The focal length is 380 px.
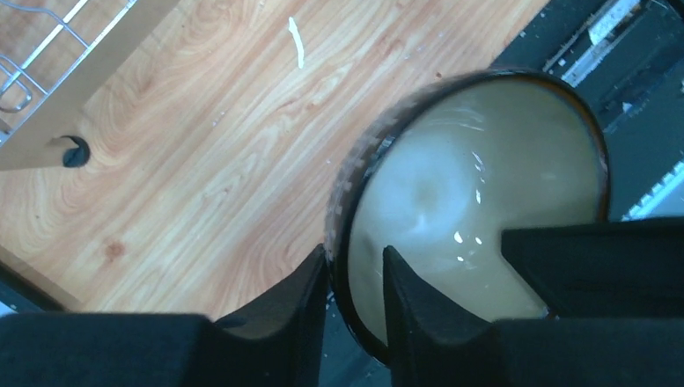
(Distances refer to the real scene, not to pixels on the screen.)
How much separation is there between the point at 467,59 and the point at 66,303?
356 mm

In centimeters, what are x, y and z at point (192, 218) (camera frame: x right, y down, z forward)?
(-11.2, 1.9, 28.8)

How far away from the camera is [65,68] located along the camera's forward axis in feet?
0.91

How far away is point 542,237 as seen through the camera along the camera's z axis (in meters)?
0.15

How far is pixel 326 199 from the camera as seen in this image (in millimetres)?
282

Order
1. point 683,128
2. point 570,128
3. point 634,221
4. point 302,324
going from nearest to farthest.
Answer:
point 302,324 < point 634,221 < point 570,128 < point 683,128

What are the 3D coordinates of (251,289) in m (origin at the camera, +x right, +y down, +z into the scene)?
(-0.070, 0.074, 0.294)

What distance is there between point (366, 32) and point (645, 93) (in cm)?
20.3

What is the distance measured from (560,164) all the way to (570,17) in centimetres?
17.3

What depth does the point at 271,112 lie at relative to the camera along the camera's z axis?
27.5 cm

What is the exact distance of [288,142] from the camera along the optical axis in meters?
0.28

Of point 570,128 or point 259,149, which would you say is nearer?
point 570,128

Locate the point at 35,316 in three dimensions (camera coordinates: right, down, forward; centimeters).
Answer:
(-2.8, 1.1, 3.6)

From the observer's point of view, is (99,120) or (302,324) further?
(99,120)

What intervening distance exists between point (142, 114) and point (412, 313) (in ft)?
0.88

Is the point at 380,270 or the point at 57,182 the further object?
the point at 57,182

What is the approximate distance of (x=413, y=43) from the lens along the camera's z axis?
265mm

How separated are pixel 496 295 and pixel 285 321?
124 mm

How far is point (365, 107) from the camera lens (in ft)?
0.89

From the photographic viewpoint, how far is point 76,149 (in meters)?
0.28

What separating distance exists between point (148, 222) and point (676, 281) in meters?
0.31

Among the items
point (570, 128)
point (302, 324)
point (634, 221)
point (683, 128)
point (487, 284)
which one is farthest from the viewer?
point (683, 128)

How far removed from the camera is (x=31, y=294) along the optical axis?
11.24 inches
